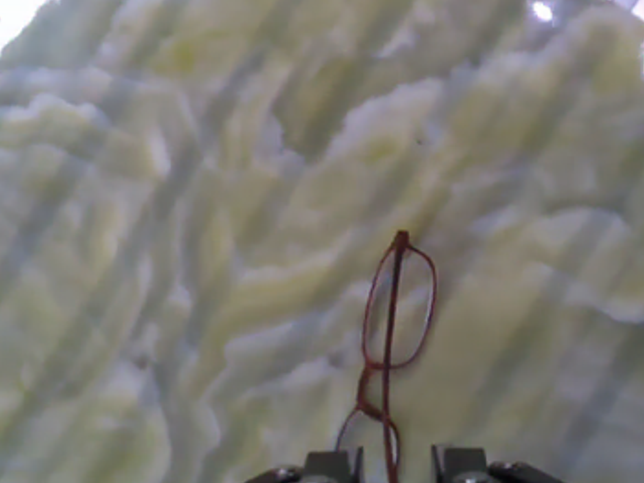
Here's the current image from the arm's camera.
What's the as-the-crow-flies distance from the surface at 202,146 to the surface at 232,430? About 12 cm, straight-line.
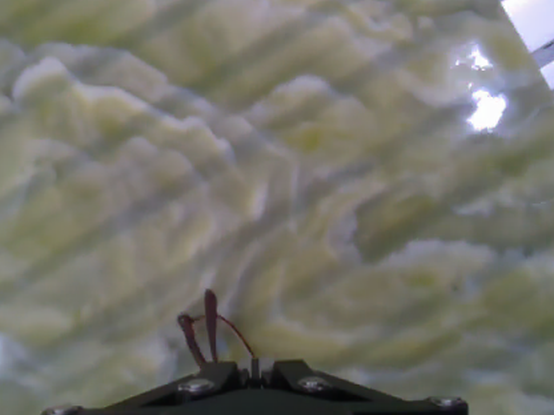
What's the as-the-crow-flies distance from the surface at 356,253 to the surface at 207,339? About 9 cm, straight-line.
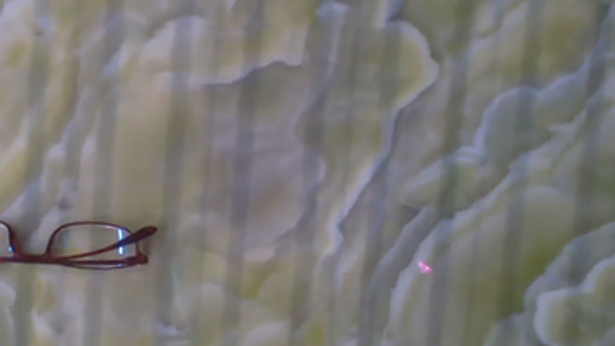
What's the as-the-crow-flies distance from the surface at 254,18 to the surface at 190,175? About 10 cm, straight-line.
